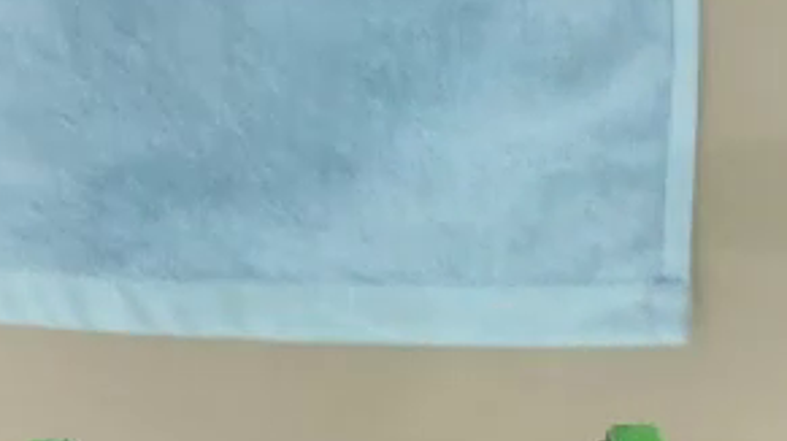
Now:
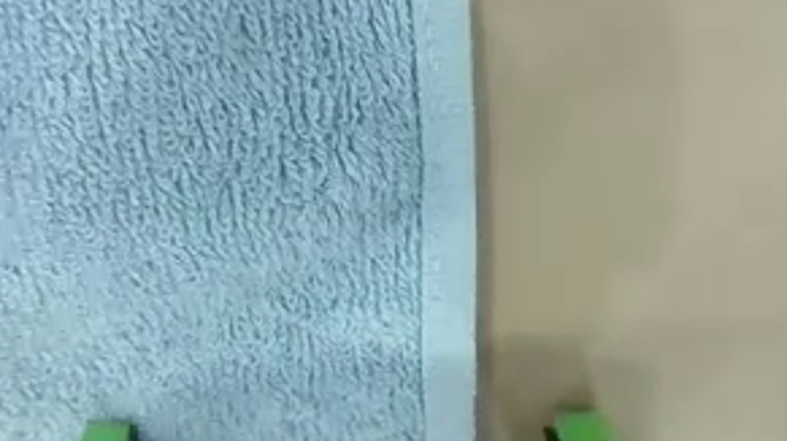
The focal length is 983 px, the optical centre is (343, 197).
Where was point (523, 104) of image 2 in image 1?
[727, 31]
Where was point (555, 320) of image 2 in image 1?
[740, 152]
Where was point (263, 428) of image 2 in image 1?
[580, 212]
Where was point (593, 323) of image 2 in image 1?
[760, 155]
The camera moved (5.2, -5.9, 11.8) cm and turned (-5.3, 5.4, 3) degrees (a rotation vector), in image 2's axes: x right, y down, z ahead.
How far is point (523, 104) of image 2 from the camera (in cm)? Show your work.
Match in image 1: (727, 31)
Lens distortion: too large to triangulate
Estimated depth ≈ 12.8 cm
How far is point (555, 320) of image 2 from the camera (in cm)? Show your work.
Match in image 1: (740, 152)
Lens distortion: too large to triangulate
Estimated depth ≈ 14.0 cm
